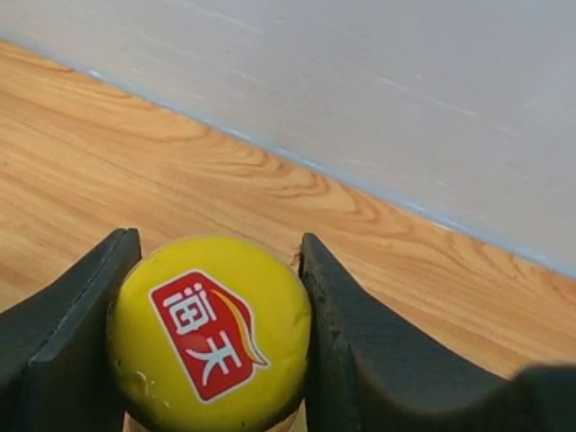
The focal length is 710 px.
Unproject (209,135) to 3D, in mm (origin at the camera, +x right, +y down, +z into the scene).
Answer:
(-43, -44, 378)

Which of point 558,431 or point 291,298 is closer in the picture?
point 558,431

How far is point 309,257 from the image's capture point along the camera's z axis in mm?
126

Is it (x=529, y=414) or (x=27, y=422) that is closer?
(x=529, y=414)

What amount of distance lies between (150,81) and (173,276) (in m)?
0.277

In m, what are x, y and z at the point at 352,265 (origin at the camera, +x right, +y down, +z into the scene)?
(0.031, 0.024, 0.355)

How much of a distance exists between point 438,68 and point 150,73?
157 millimetres

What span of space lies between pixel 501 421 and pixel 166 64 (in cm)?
33.7

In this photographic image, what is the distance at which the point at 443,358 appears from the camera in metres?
0.085

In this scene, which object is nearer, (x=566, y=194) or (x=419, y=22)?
(x=419, y=22)

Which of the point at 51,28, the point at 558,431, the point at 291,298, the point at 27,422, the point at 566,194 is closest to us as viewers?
the point at 558,431

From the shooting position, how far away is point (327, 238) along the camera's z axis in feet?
1.179

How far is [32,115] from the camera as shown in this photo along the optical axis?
1.220ft

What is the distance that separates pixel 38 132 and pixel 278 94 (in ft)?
0.435

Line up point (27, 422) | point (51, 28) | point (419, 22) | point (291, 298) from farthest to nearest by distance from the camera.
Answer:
point (51, 28), point (419, 22), point (291, 298), point (27, 422)

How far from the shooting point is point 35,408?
7.7 centimetres

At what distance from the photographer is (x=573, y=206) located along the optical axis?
0.321 meters

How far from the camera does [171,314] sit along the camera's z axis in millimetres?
108

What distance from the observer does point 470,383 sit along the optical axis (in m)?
0.075

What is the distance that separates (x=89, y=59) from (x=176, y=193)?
0.299ft

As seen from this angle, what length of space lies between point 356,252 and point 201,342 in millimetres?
256

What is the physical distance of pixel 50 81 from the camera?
383mm

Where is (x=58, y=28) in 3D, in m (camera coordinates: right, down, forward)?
(-0.124, -0.100, 0.365)
